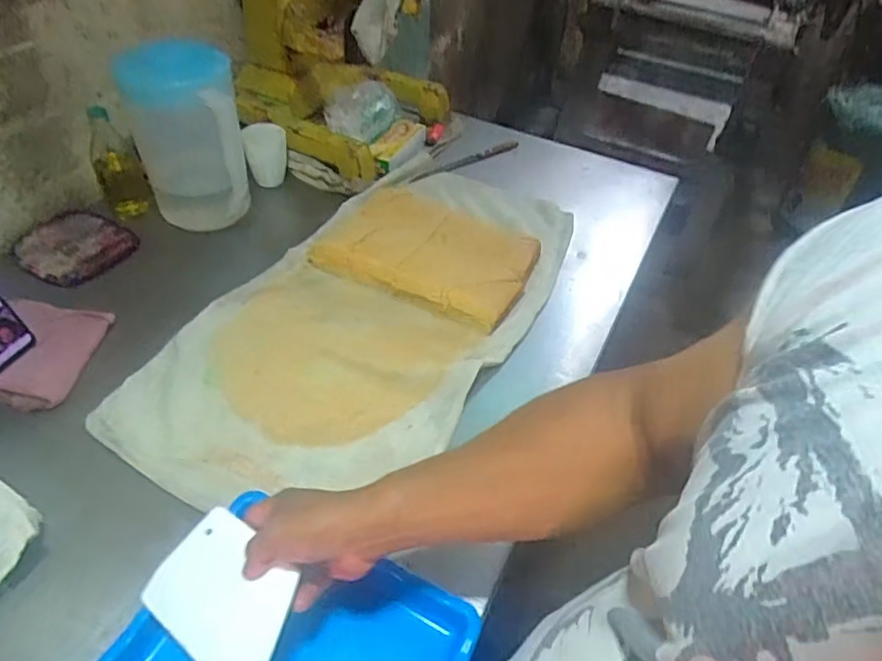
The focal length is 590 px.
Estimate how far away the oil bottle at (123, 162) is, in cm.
101.5
